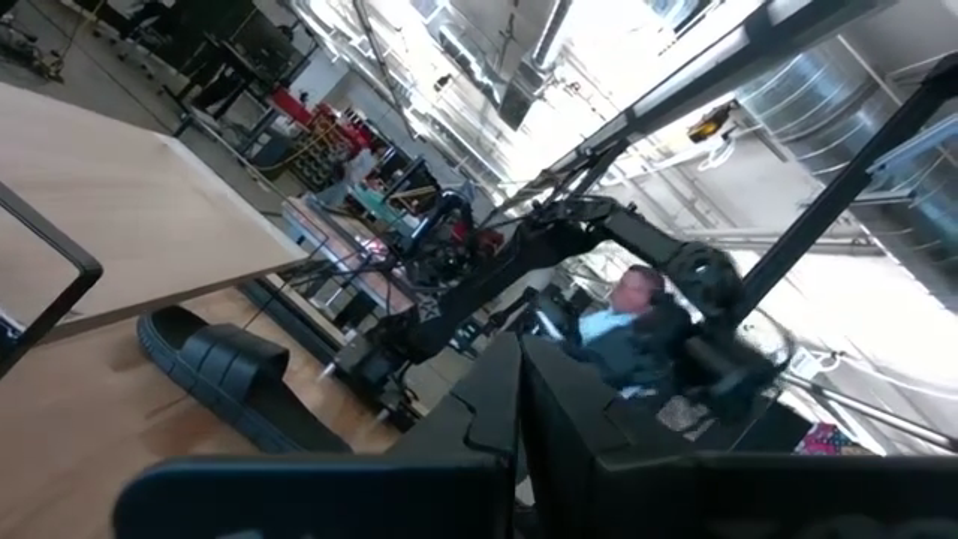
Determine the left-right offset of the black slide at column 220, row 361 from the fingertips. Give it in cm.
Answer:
left 26.1 cm
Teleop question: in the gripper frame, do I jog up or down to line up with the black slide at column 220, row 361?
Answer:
down
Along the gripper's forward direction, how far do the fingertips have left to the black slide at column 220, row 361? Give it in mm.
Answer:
307 mm
